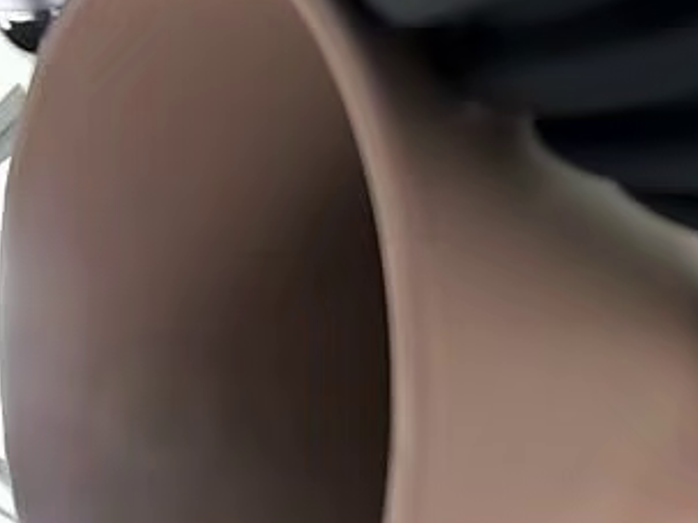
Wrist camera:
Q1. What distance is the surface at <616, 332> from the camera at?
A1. Around 2.9 in.

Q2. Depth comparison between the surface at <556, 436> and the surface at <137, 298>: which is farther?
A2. The surface at <137, 298>.

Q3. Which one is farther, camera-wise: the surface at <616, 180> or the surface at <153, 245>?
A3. The surface at <153, 245>.

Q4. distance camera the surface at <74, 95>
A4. Around 4.1 in.

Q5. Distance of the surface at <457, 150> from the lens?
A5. Around 2.5 in.

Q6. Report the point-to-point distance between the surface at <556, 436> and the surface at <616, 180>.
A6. Around 1.0 in.

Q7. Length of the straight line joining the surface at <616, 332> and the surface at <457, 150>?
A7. Around 1.0 in.

